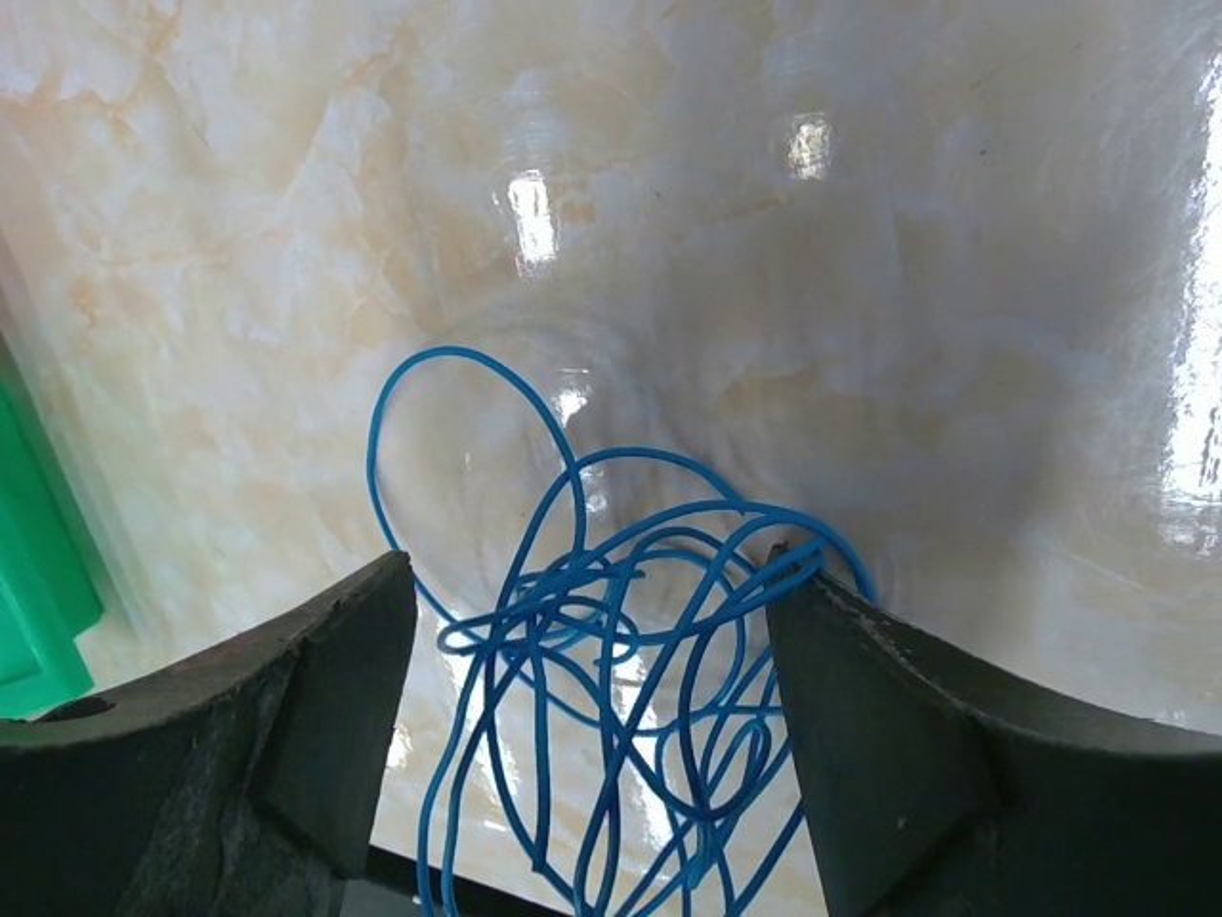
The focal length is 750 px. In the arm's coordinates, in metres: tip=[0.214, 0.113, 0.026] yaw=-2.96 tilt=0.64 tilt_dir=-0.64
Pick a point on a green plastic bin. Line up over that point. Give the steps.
Green plastic bin: at (48, 597)
Where the gripper would land: (624, 533)
Error right in the picture ≈ -0.208 m
Error up in the picture ≈ -0.070 m
Picture right, in the arm's axes = (cos(yaw), sin(yaw)) = (cos(-2.96), sin(-2.96)) = (-0.984, -0.181)
Picture up, in the arm's axes = (-sin(yaw), cos(yaw)) = (0.181, -0.984)
Move = error right × picture right + error up × picture up = -0.208 × (-0.984, -0.181) + (-0.070) × (0.181, -0.984) = (0.192, 0.107) m
Target = tip + move = (0.214, 0.113) + (0.192, 0.107) = (0.406, 0.220) m
Distance to move = √(0.192² + 0.107²) = 0.220 m
Lined up before the move (within 0.02 m)? 0.220 ≥ 0.02, so no
